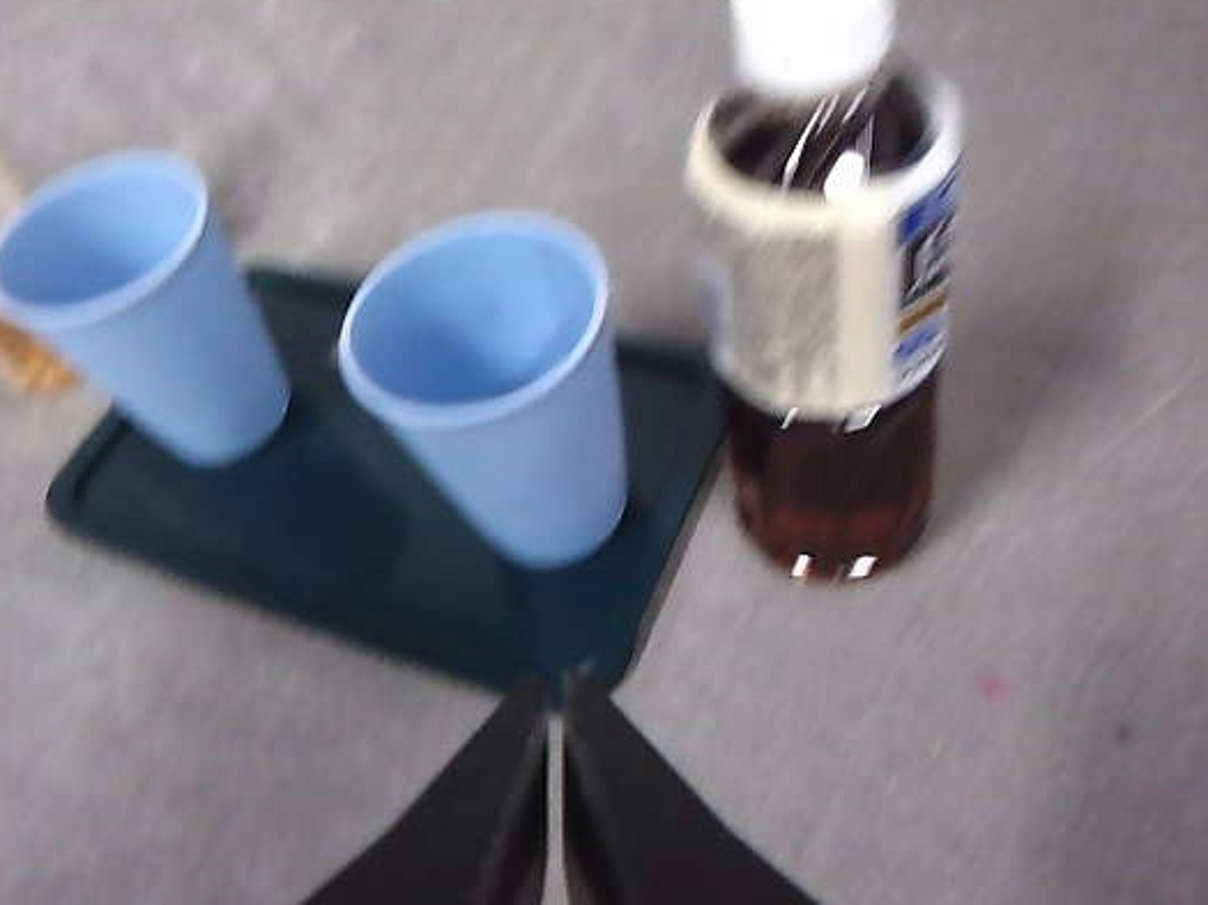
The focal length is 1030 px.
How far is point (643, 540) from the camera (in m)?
0.376
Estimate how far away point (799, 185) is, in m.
0.216
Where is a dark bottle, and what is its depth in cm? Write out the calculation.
Location: (820, 173)
Edge pixels: (707, 243), (946, 260)
Size in the image = sqrt((946 - 707)**2 + (260 - 243)**2) = 240 px
True size ~ 5.3 cm
Distance from the camera = focal length * true size / size in the image = 1030 * 5.3 / 240 = 22.7 cm
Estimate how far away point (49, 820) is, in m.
0.367
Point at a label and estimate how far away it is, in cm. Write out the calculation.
Location: (831, 289)
Edge pixels: (704, 273), (949, 243)
Size in the image = sqrt((949 - 704)**2 + (273 - 243)**2) = 247 px
True size ~ 5.4 cm
Distance from the camera = focal length * true size / size in the image = 1030 * 5.4 / 247 = 22.5 cm
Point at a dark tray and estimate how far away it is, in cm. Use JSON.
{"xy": [325, 530], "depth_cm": 40.9}
